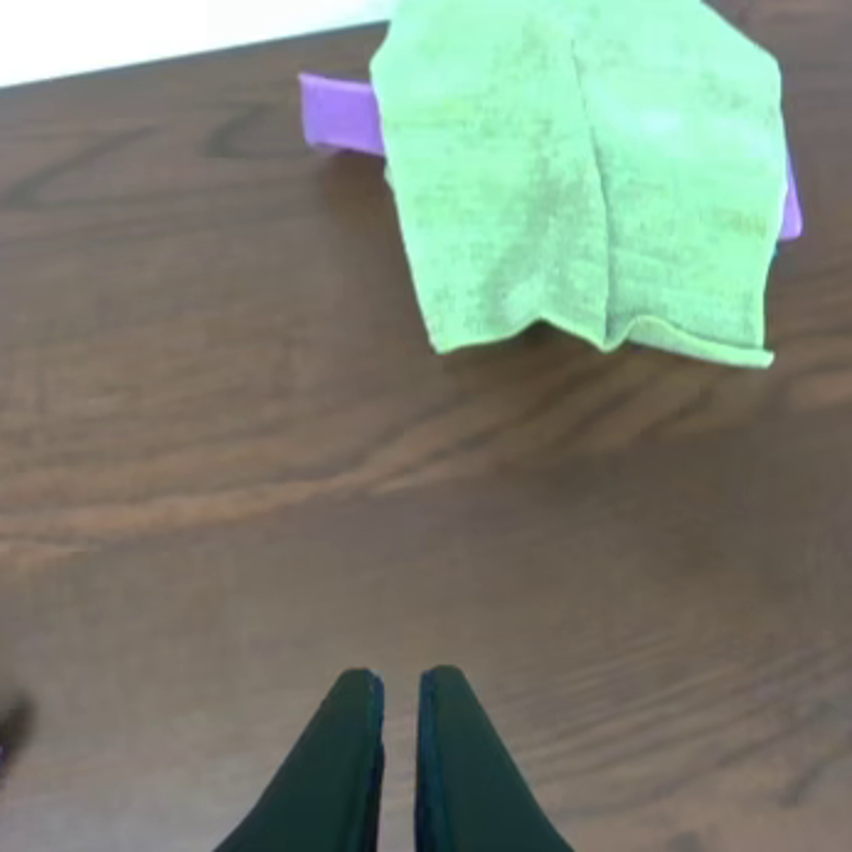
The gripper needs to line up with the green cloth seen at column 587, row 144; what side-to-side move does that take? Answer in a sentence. To line the gripper up with the green cloth seen at column 587, row 144, it needs to move 10 cm right.
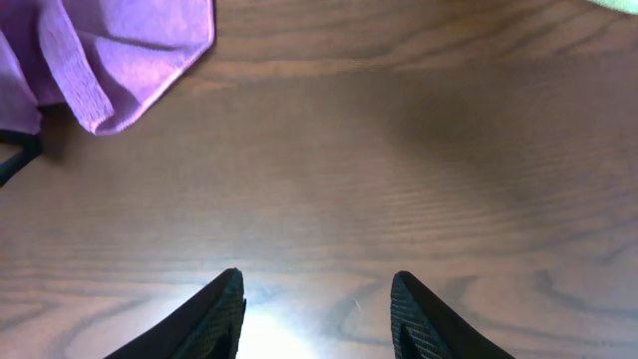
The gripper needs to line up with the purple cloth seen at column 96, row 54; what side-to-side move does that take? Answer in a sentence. To line the gripper up with the purple cloth, it needs to move 20 cm left.
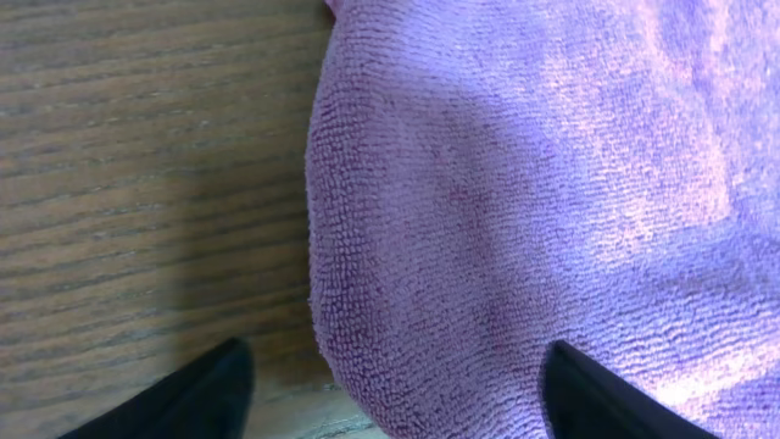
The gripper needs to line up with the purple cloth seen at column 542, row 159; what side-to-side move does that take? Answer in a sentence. To line the gripper up with the purple cloth, it needs to move 5 cm right.
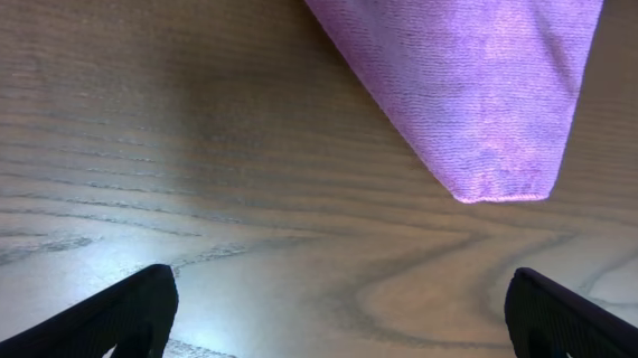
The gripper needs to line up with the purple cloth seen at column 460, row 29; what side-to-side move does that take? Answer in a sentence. To line the gripper up with the purple cloth, it needs to move 7 cm right.
